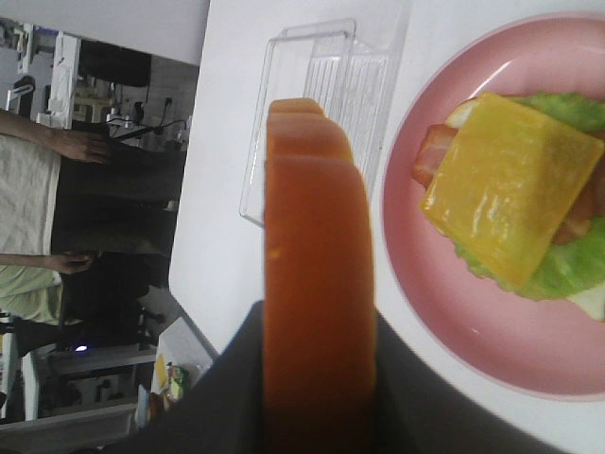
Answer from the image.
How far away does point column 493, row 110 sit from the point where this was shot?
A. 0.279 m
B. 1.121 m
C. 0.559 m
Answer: A
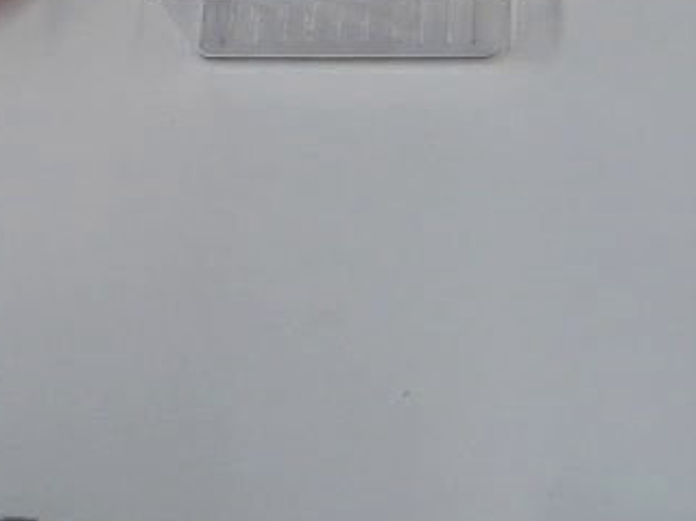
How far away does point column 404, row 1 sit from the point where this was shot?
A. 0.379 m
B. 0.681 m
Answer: A
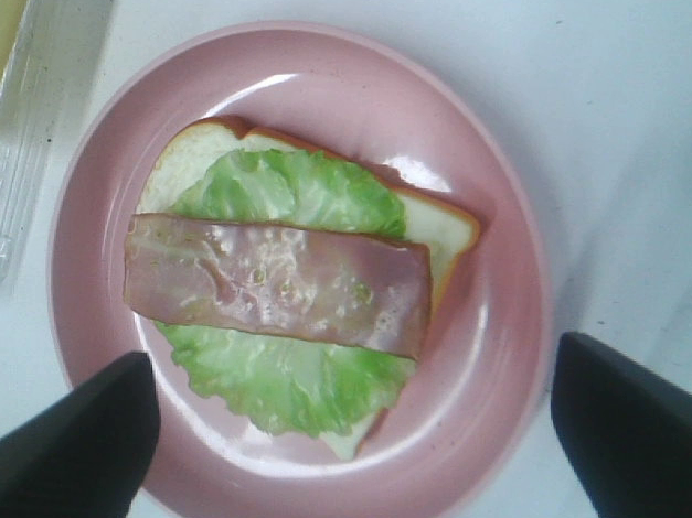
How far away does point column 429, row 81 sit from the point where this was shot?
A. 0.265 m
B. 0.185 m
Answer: B
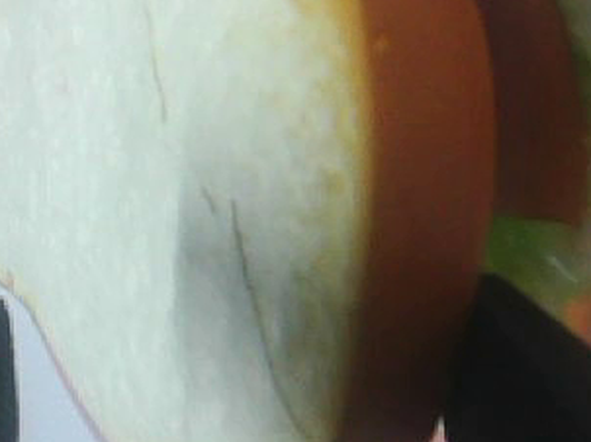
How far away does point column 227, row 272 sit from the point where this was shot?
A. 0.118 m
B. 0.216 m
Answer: A
